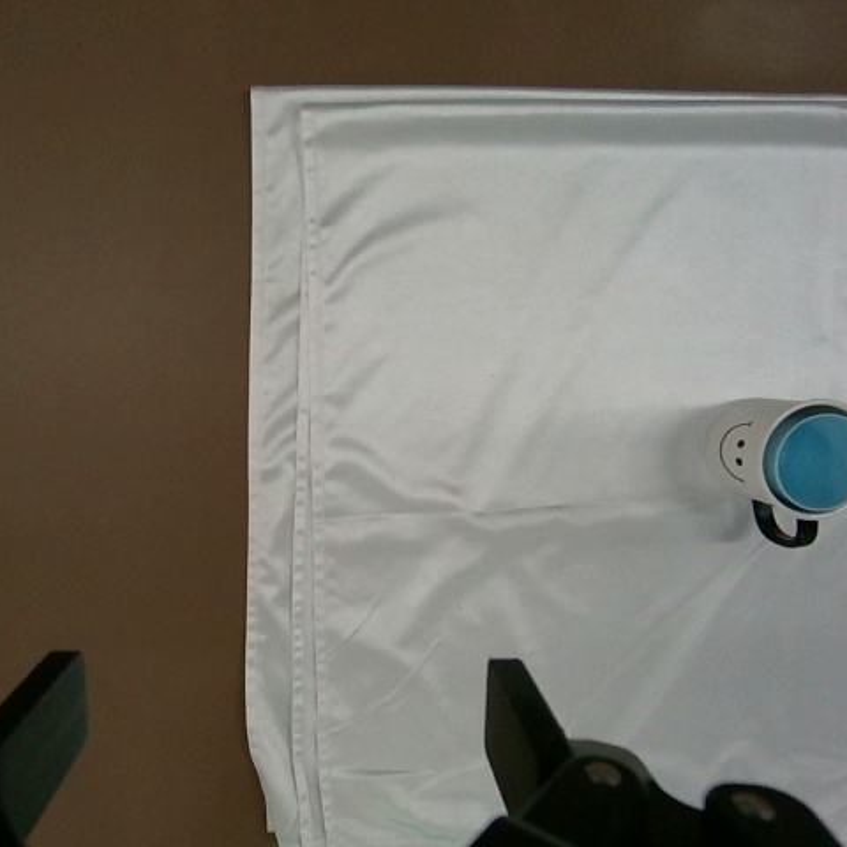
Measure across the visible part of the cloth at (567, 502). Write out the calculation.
Physical size ≈ 57.4 cm
Endpoints: (567, 92), (567, 729)
Size in pixels = 729 − 92 = 637 px
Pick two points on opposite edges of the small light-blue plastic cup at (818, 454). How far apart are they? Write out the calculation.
Physical size ≈ 8.3 cm
Endpoints: (818, 406), (818, 512)
Size in pixels = 512 − 406 = 106 px
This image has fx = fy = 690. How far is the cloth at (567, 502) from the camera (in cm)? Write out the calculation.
Depth = focal length × physical size ÷ size in pixels = 690 × 57.4 ÷ 637 = 62.2 cm
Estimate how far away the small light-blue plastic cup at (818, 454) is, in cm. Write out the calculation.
Depth = focal length × physical size ÷ size in pixels = 690 × 8.3 ÷ 106 = 54.0 cm
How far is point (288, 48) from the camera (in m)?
0.575
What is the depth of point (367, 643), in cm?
63.0
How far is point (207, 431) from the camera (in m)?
0.611
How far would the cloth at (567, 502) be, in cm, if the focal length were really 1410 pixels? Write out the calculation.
Depth = focal length × physical size ÷ size in pixels = 1410 × 57.4 ÷ 637 = 127.1 cm
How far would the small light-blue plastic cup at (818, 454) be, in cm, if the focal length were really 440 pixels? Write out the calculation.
Depth = focal length × physical size ÷ size in pixels = 440 × 8.3 ÷ 106 = 34.5 cm
